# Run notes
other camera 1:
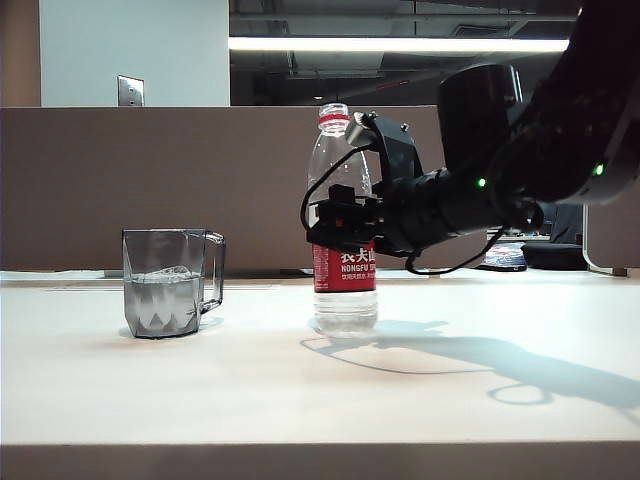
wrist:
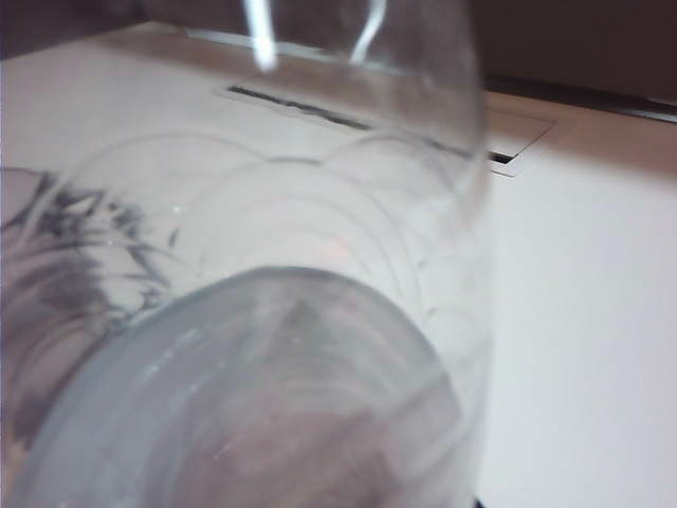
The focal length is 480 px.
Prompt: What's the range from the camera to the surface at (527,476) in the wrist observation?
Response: 18.4 cm.

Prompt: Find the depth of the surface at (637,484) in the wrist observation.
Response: 17.7 cm.

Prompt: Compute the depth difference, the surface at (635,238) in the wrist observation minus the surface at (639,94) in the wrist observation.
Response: -11.4 cm.

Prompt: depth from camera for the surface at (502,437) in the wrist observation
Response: 19.7 cm.

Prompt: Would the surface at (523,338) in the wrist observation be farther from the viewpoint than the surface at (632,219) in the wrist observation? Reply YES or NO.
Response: NO.

